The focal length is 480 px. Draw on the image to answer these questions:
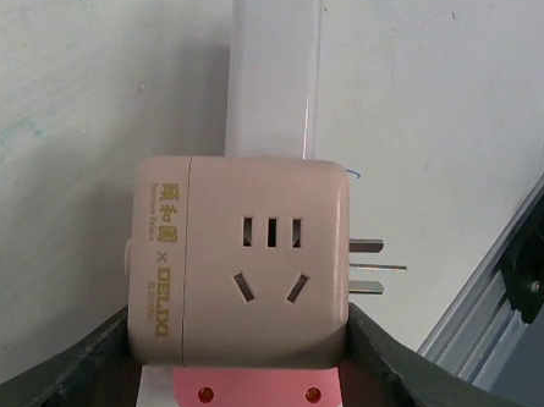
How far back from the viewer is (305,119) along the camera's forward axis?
0.150 meters

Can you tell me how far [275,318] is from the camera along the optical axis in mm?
117

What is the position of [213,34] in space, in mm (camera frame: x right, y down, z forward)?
(-23, -66, 191)

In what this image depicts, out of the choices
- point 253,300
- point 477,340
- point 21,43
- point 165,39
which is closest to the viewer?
point 253,300

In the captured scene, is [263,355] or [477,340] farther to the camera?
[477,340]

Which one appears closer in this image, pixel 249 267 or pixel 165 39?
pixel 249 267

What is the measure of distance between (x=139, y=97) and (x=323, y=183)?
0.276ft

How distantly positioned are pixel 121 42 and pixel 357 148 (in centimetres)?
12.9

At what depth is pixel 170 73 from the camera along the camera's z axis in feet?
0.591

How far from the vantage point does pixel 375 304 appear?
0.267 metres

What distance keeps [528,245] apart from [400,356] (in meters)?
0.314

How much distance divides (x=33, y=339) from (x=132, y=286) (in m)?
0.062

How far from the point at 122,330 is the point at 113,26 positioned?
10.5 cm

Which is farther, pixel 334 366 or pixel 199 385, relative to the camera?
pixel 199 385

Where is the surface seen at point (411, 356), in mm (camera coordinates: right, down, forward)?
(29, 32, 99)

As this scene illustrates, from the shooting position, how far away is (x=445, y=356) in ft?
1.034

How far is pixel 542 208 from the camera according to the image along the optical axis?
38.2 centimetres

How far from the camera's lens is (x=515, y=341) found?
1.250ft

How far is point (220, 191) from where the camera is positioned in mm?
121

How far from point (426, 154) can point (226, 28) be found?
0.494ft

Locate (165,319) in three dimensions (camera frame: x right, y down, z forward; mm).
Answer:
(-26, 29, 116)

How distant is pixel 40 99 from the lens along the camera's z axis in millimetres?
152

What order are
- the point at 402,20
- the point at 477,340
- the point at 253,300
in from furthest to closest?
the point at 477,340, the point at 402,20, the point at 253,300
